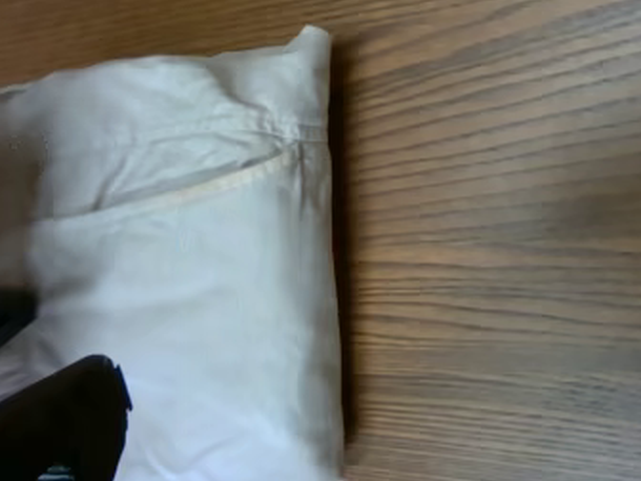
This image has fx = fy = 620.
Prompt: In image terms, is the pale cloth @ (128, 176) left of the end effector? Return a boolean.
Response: True

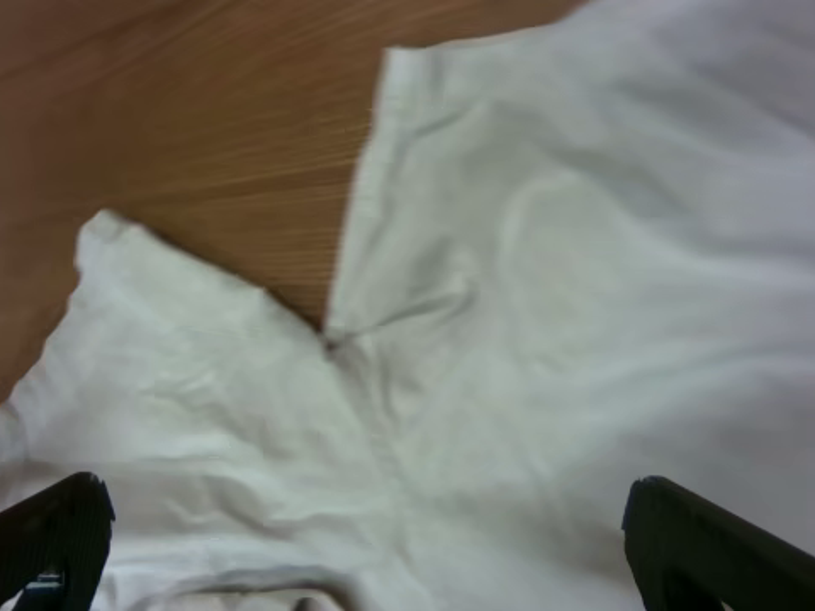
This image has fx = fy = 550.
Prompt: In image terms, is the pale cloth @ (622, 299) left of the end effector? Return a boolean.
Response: False

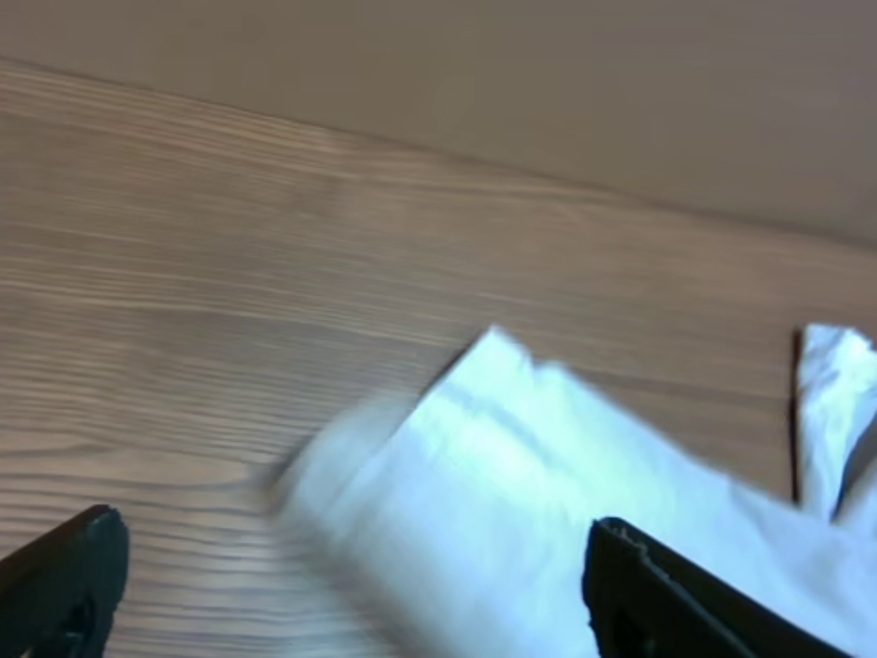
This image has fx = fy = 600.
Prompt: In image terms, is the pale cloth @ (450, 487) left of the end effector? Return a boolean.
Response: False

